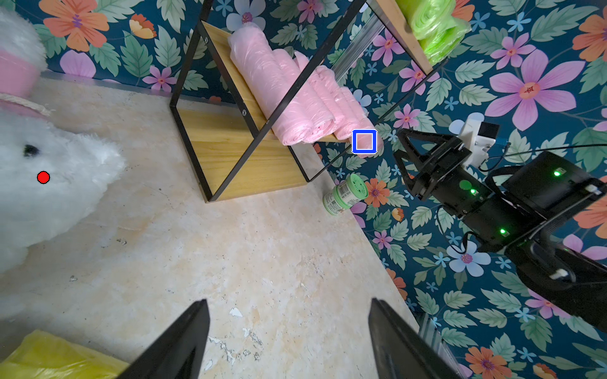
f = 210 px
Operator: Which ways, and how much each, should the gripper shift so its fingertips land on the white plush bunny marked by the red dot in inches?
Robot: 8.6 inches left, 0.6 inches up and 4.3 inches forward
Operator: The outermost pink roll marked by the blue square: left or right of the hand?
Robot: right
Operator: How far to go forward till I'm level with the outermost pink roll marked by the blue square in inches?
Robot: 13.9 inches
